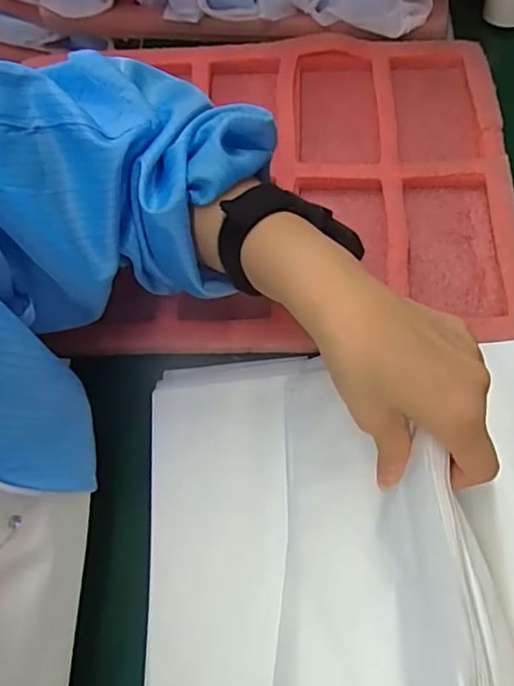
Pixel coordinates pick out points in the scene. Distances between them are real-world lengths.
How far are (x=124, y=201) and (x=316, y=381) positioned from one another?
172 mm

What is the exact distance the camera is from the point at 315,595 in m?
0.35

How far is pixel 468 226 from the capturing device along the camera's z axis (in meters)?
0.47

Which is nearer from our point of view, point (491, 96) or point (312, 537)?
point (312, 537)

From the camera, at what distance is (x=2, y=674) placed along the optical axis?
0.926ft

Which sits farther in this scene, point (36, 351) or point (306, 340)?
point (306, 340)

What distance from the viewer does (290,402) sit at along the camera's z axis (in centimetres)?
40.7

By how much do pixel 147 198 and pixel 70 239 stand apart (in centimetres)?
5.1

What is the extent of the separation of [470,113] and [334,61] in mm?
148

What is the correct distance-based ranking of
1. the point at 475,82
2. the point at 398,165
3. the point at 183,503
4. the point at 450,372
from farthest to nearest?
the point at 475,82
the point at 398,165
the point at 183,503
the point at 450,372

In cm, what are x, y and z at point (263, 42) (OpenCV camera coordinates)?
(0.7, -30.9, 57.1)

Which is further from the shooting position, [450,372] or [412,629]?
[412,629]

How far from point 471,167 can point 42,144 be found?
343 mm

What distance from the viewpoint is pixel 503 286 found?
0.43 m

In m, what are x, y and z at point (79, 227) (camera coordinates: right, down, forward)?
(-0.101, -0.067, 0.335)

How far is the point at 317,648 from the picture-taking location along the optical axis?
33.4 centimetres

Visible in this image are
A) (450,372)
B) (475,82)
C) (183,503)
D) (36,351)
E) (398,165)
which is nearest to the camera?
(450,372)

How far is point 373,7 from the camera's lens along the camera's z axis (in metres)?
0.54

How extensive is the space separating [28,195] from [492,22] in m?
0.55

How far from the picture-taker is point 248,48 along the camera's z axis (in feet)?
1.85

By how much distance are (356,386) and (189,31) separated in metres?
0.48

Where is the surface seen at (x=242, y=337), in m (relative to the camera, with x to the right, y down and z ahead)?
(-0.010, -0.005, 0.433)

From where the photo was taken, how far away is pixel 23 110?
306 millimetres
